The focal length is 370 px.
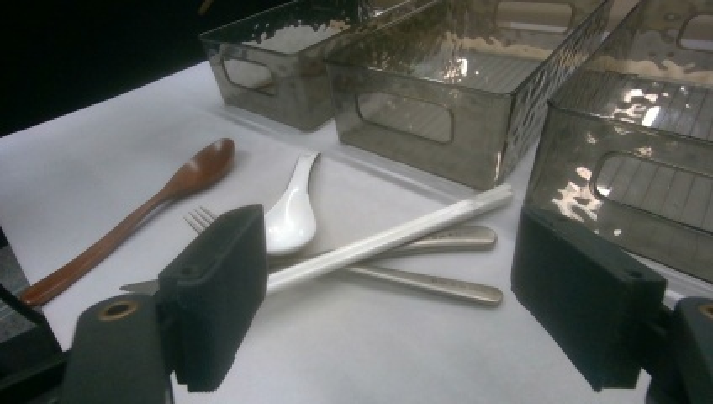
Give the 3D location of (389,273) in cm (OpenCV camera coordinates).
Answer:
(1.9, 4.1, 21.2)

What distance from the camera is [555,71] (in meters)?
0.268

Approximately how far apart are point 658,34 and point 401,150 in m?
0.282

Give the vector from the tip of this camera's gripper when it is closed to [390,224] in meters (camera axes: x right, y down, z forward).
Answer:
(0.015, 0.009, 0.138)

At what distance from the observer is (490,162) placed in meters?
0.244

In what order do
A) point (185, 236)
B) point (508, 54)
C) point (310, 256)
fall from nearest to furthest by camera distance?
point (310, 256), point (185, 236), point (508, 54)

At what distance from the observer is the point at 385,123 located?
0.293 m

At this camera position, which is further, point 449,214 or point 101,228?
point 101,228

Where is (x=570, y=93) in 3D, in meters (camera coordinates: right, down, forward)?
(0.128, -0.065, 0.216)

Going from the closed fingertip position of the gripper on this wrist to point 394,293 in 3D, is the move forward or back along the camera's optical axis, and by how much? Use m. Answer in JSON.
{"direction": "forward", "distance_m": 0.096}

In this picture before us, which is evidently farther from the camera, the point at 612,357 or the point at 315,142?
the point at 315,142

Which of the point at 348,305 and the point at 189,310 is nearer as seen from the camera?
the point at 189,310

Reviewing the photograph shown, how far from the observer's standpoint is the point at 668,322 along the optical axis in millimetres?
65

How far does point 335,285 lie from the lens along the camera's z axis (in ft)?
0.714

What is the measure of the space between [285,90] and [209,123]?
0.112 m

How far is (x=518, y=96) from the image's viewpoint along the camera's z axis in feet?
0.718

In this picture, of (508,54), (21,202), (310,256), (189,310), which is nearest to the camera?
(189,310)

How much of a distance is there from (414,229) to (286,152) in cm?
16.0

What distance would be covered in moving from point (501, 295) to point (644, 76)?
32.7 cm

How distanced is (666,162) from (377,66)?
244 mm

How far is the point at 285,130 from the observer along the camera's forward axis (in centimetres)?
36.9

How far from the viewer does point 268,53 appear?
323mm

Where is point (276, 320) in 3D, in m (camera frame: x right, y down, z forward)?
(-0.044, 0.066, 0.204)

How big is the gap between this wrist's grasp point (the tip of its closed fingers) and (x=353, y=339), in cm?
10.2

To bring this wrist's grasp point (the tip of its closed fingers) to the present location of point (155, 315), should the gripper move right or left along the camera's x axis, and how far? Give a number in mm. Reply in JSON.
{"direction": "left", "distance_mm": 42}

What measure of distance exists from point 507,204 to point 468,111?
2.80 inches

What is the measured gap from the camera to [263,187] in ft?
0.983
